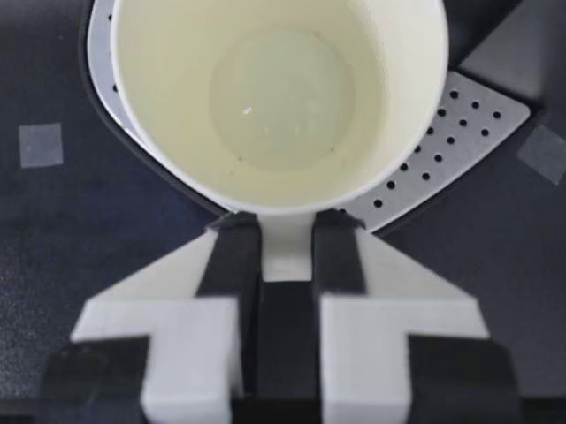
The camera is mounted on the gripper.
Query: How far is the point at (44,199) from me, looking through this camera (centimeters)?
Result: 24.6 centimeters.
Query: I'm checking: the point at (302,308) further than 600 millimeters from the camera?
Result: No.
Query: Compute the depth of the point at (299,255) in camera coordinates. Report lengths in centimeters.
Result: 11.7 centimeters.
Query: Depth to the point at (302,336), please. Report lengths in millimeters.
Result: 247 millimeters.
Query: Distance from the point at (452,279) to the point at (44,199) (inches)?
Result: 7.2 inches.
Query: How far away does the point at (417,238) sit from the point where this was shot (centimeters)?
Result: 24.8 centimeters.
